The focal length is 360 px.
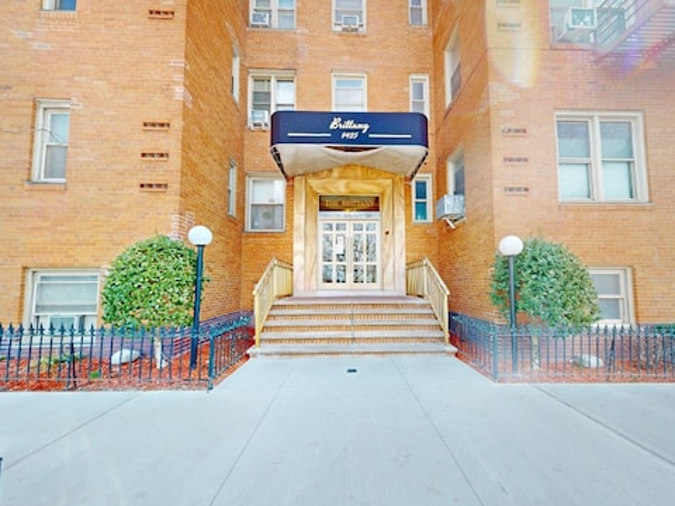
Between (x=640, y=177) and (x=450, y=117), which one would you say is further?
(x=450, y=117)

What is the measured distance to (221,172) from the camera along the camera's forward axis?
9.78 m

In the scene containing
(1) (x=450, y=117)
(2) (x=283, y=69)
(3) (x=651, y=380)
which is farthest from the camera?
(2) (x=283, y=69)

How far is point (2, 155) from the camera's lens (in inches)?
301

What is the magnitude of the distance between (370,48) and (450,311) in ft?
29.3

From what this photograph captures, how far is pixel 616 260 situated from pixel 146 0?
11.1 meters

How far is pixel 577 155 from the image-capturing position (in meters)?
7.48

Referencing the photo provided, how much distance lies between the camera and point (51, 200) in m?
7.57

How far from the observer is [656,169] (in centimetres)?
713

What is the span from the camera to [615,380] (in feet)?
17.6

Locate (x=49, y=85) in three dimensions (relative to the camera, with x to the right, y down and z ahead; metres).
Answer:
(-5.78, -3.40, 7.75)

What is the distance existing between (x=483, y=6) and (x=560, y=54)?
196 cm

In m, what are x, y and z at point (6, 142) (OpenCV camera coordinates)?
(-6.53, -2.19, 7.67)

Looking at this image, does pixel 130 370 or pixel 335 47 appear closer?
pixel 130 370

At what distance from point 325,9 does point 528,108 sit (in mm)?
8263

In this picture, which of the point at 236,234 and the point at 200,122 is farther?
the point at 236,234

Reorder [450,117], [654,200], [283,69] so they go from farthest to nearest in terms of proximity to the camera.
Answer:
[283,69] > [450,117] > [654,200]

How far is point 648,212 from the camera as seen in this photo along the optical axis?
7.06 meters

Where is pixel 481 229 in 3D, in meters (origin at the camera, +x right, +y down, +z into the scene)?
(3.24, -0.52, 7.85)

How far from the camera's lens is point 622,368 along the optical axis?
5872mm

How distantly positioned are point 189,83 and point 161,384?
19.9 feet

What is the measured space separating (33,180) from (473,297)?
959 cm

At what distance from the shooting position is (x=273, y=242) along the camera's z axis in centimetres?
1150
